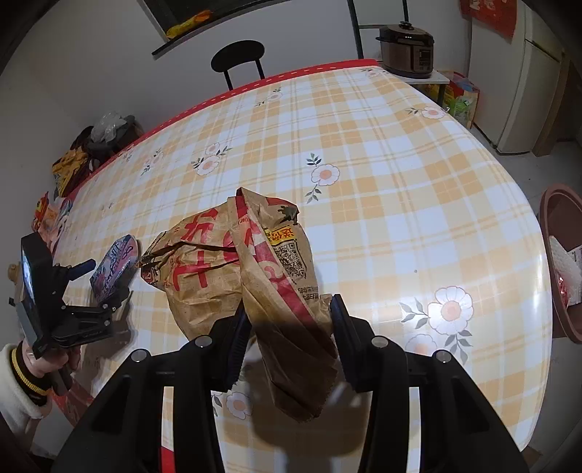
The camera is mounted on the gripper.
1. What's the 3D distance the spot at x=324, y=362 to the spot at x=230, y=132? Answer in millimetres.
That's roughly 344 mm.
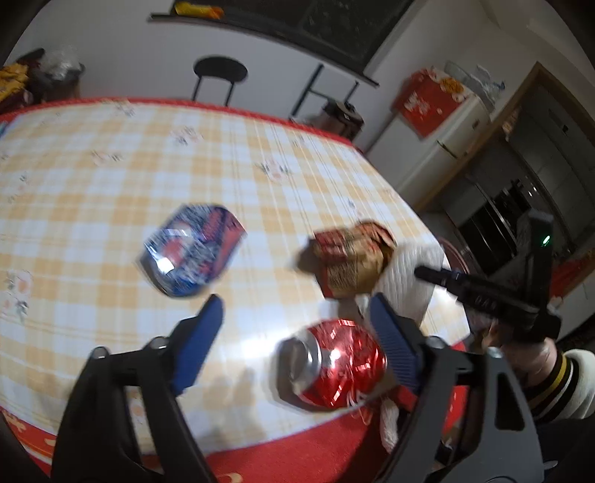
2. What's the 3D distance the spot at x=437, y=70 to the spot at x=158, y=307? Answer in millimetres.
That's roughly 2036 mm.
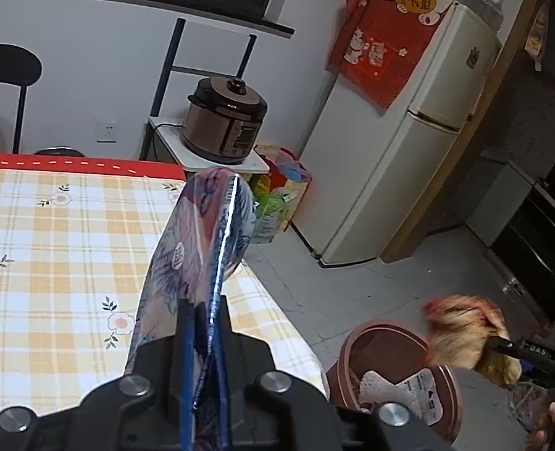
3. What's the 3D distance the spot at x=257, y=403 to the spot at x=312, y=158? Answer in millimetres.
That's roughly 1857 mm.
